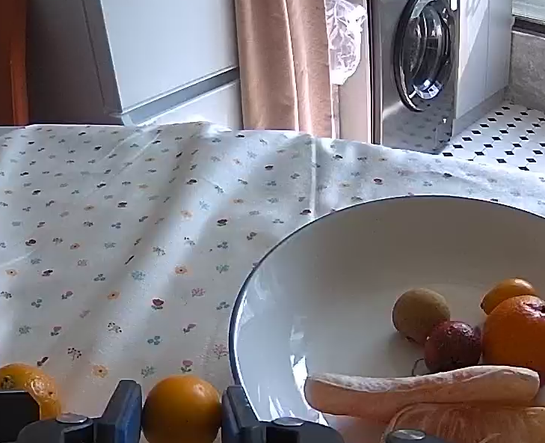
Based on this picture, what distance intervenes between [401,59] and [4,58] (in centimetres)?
119.7

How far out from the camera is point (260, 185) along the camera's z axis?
0.413 m

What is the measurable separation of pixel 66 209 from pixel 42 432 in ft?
1.109

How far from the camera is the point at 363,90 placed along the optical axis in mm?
1610

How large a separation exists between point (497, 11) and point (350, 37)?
1.236m

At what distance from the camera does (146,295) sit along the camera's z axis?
303 millimetres

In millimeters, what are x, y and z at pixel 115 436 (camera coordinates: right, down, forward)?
(-29, 40, 96)

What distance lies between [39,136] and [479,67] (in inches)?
82.56

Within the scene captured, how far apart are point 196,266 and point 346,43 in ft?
3.988

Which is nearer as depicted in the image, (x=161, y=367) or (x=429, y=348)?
(x=429, y=348)

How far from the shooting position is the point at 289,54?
1.198m

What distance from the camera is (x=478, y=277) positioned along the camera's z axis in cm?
28.7

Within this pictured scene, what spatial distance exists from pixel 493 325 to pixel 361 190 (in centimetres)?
18.5

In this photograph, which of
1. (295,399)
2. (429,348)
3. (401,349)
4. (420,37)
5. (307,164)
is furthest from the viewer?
(420,37)

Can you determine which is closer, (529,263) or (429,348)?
(429,348)

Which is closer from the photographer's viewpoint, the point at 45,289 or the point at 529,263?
the point at 529,263

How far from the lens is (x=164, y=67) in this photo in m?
1.060

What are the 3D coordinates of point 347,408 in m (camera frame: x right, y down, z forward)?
(0.029, 0.069, 0.199)

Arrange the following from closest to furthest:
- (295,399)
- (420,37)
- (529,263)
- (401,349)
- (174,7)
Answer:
(295,399) → (401,349) → (529,263) → (174,7) → (420,37)

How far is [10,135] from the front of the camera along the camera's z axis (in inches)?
20.85

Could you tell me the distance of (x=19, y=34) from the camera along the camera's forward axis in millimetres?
964

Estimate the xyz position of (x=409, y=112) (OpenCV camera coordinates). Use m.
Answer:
(0.469, -0.369, 1.835)

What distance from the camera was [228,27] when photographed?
1.160 m
